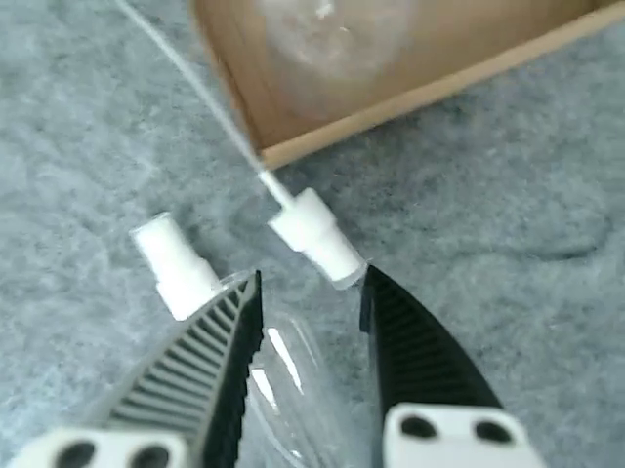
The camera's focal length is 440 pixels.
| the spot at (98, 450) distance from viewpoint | 70 mm |
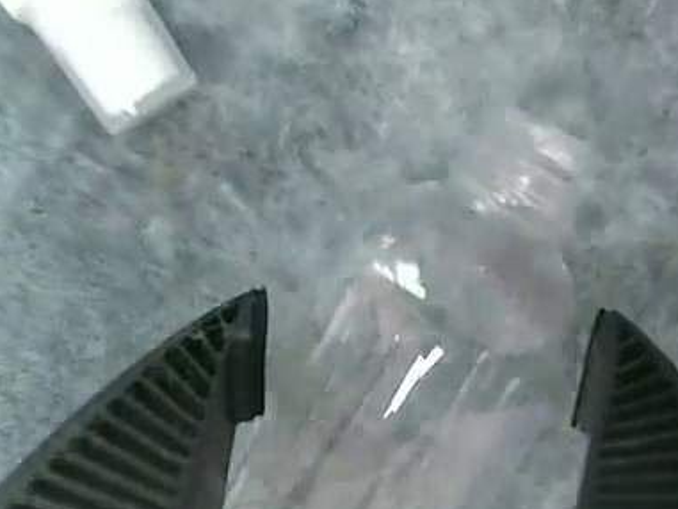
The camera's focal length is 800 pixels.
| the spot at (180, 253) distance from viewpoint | 150 mm |
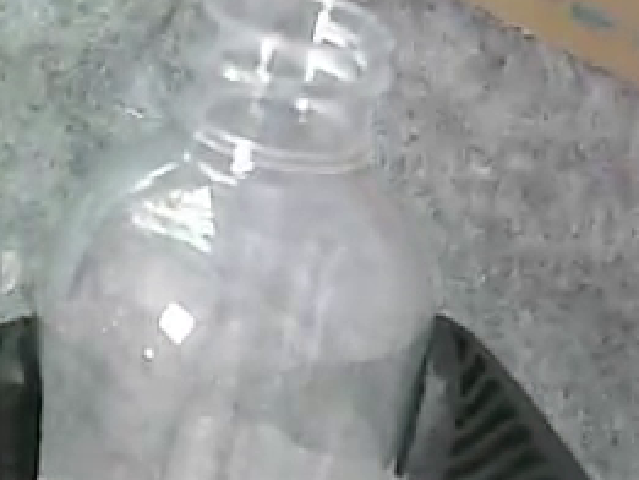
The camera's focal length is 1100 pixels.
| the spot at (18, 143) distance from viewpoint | 222 mm |
